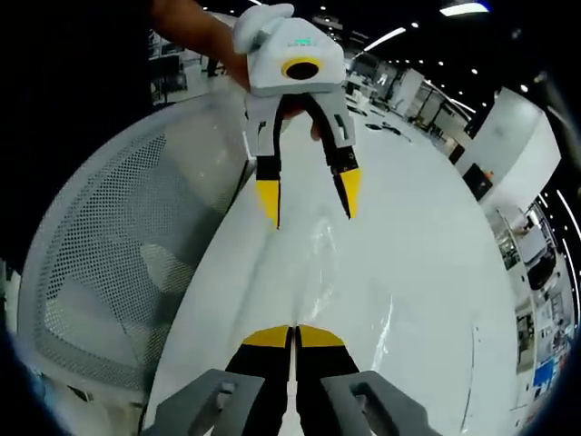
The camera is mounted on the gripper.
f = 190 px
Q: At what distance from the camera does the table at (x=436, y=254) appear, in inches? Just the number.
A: 13.5
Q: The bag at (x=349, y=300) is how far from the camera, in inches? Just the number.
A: 9.4
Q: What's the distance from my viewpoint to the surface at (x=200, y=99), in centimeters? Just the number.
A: 21.3
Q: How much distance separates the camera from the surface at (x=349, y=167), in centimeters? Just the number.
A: 16.4
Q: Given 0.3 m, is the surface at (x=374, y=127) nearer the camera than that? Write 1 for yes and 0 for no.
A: 0
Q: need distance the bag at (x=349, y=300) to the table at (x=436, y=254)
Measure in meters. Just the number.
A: 0.276
